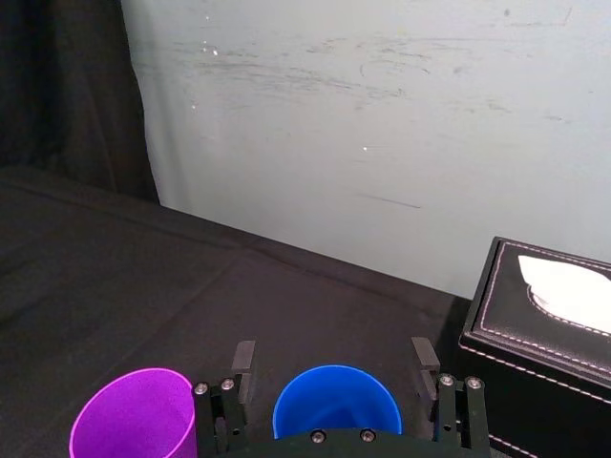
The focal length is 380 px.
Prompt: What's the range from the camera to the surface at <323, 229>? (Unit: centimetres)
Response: 78.5cm

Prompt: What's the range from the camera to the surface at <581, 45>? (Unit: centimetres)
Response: 43.9cm

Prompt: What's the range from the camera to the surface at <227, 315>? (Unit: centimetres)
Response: 37.8cm

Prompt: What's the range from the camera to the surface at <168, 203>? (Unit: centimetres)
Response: 102.0cm

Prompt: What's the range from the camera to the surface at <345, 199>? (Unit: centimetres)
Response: 71.9cm

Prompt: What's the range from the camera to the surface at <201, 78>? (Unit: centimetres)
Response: 75.6cm

